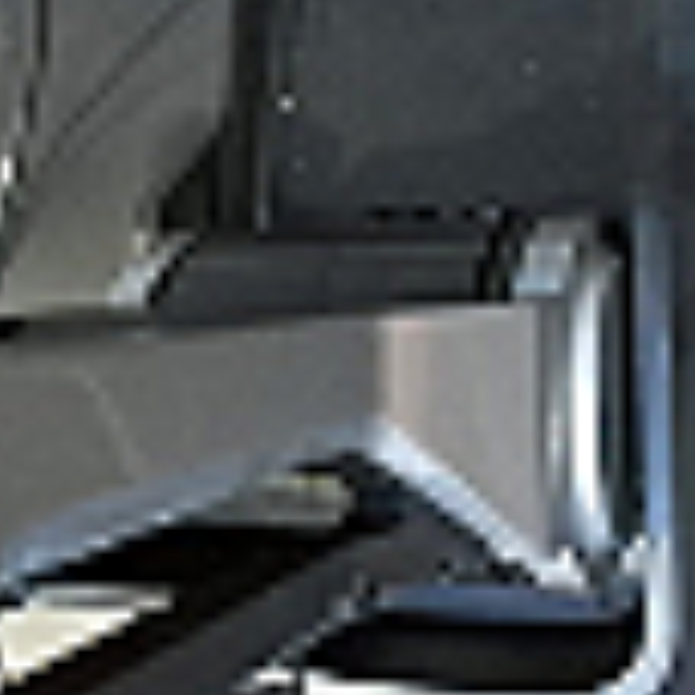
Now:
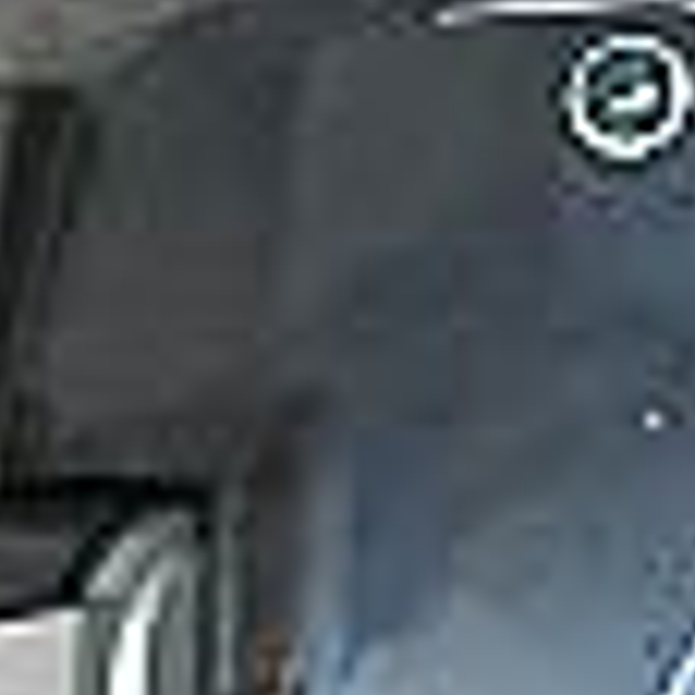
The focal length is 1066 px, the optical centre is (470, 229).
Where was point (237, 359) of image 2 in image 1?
[572, 63]
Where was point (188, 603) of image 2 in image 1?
[604, 322]
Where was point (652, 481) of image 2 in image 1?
out of view
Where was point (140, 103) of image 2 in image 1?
out of view
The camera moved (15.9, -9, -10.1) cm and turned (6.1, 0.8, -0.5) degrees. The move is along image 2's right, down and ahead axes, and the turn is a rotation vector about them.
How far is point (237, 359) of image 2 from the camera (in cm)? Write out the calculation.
Match in image 1: (572, 63)
Lens distortion: small
Without the rotation = (572, 63) rotated by (-6.1, -0.8, 0.5) degrees = (557, 179)
Parallax in x = 557 − 237 = 320 px
Pixels from centre = 557 − 470 = 87 px
Depth = (focal length × move right − pixels from centre × move ahead) ÷ parallax = (1066 × 15.9 − 87 × (-10.1)) ÷ 320 = (16949.4 − (-878.7)) ÷ 320 = 17828.1 ÷ 320 = 55.7 cm
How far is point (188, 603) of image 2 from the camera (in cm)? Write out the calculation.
Match in image 1: (604, 322)
Lens distortion: small
Without the rotation = (604, 322) rotated by (-6.1, -0.8, 0.5) degrees = (589, 439)
Parallax in x = 589 − 188 = 401 px
Pixels from centre = 589 − 470 = 119 px
Depth = (focal length × move right − pixels from centre × move ahead) ÷ parallax = (1066 × 15.9 − 119 × (-10.1)) ÷ 401 = (16949.4 − (-1201.9)) ÷ 401 = 18151.3 ÷ 401 = 45.3 cm
